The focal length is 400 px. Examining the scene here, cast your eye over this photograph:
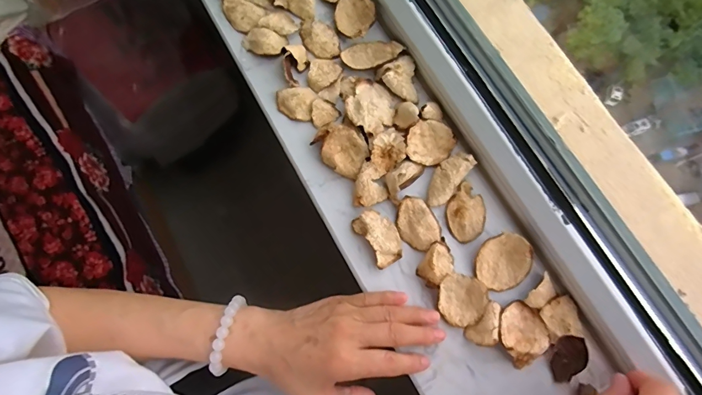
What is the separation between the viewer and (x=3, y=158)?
77.0 cm

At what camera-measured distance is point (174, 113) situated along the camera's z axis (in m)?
1.000

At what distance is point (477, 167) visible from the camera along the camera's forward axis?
0.383 meters

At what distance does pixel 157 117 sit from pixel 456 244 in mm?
870

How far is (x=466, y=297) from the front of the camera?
35.1 cm

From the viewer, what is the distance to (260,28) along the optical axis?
414 mm

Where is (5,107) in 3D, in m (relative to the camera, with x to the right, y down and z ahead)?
(-0.686, -0.178, 0.787)

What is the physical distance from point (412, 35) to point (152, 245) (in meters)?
0.772

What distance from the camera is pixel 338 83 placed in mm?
401

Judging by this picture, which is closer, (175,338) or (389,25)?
(175,338)

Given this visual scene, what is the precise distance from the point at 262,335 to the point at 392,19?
0.322 meters

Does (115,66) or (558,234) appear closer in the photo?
(558,234)

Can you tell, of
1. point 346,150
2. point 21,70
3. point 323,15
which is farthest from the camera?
point 21,70

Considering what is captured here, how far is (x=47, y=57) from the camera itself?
34.60 inches

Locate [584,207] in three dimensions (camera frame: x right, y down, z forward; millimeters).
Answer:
(194, 8, 330)

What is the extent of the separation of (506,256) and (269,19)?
33.6 cm

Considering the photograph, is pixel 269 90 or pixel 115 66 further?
pixel 115 66

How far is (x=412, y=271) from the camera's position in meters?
0.363

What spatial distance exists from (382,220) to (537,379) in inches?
7.38

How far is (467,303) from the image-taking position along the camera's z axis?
35.0cm

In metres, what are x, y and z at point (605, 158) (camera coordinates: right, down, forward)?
(0.263, -0.041, 0.409)

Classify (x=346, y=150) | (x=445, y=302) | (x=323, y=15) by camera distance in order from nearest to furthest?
(x=445, y=302)
(x=346, y=150)
(x=323, y=15)

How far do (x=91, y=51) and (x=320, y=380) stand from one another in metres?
0.974
